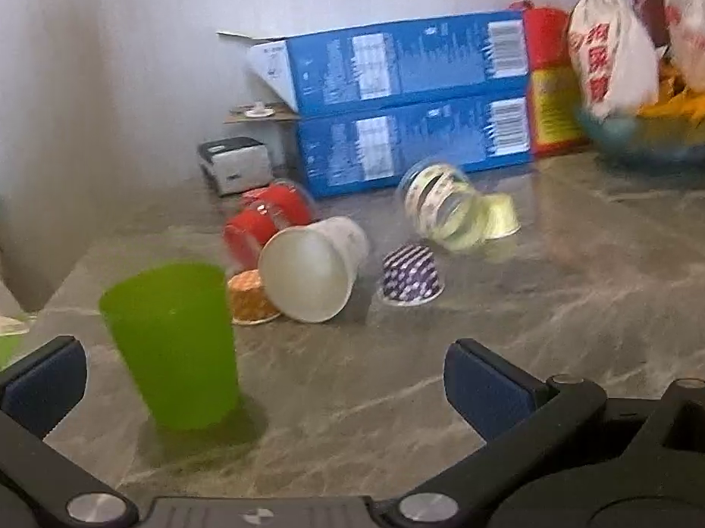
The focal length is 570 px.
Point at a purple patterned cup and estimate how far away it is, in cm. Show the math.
Pixel: (414, 276)
Endpoints: (379, 285), (436, 268)
Apparent span = √((436 - 379)² + (285 - 268)²) = 59 px
True span ≈ 4.5 cm
Distance = focal length × true span / apparent span = 570 × 4.5 / 59 = 43.5 cm
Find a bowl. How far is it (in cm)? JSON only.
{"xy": [660, 135], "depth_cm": 49.6}
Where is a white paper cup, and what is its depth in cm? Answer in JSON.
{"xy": [315, 268], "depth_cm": 39.8}
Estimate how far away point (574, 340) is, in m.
0.31
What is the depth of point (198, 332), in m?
0.29
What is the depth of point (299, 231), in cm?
39.7
